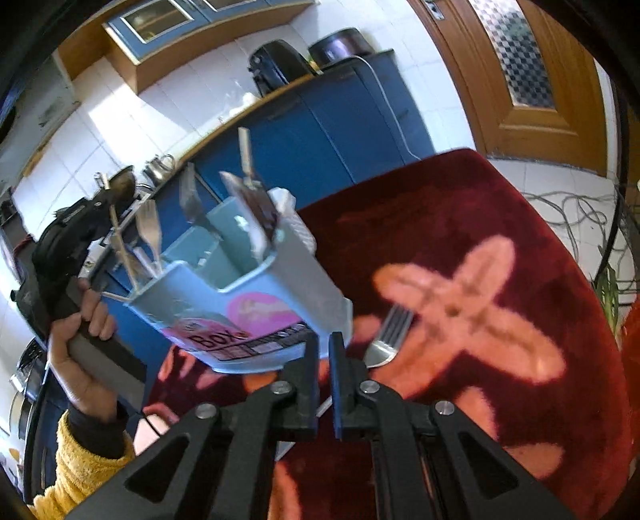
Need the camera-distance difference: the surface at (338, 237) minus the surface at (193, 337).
121 mm
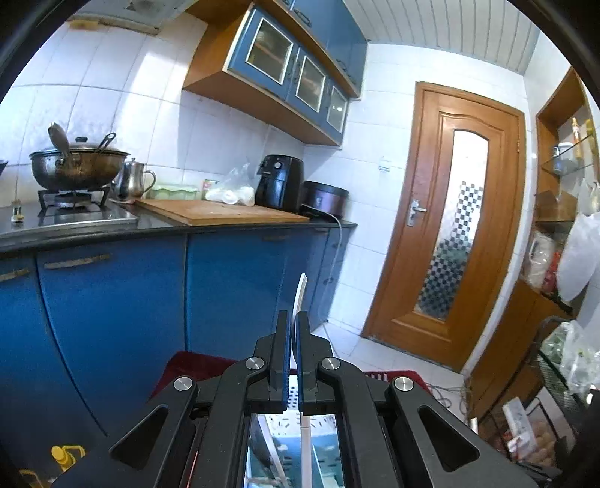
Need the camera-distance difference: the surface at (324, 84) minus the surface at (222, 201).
157 mm
